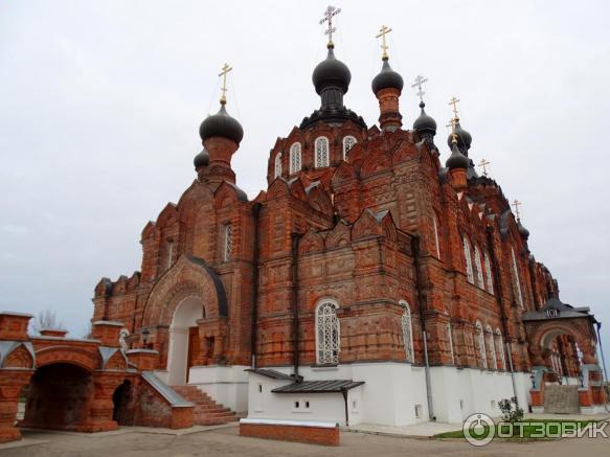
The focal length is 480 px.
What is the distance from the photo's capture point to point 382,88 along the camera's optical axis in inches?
786

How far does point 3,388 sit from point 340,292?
795cm

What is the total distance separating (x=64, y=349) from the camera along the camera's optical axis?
35.2 feet

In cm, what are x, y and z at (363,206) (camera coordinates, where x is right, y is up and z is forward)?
(203, 76, 1672)

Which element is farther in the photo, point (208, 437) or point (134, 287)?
point (134, 287)

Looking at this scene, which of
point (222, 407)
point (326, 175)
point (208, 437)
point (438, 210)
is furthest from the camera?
point (326, 175)

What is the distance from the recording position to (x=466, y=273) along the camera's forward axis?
16619 mm

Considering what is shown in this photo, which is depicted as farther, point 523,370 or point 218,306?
point 523,370

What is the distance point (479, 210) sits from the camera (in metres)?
22.9

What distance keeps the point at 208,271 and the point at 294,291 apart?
287 cm

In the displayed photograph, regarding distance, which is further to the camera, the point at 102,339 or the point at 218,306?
the point at 218,306

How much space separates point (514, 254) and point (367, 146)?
12.0 metres

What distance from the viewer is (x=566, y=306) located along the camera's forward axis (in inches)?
859

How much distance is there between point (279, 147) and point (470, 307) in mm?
10899

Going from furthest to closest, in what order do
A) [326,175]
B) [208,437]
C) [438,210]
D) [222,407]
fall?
[326,175] > [438,210] > [222,407] > [208,437]

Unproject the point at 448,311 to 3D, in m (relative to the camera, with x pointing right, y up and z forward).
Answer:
(4.45, -2.57, 14.99)

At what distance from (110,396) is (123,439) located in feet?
5.39

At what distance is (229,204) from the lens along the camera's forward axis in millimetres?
15987

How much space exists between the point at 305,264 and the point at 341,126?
8.93m

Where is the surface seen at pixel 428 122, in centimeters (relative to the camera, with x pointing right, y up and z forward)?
(709, 607, 2770)

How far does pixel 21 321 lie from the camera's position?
9.96 metres

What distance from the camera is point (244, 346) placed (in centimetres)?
1424

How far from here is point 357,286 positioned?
1274 cm
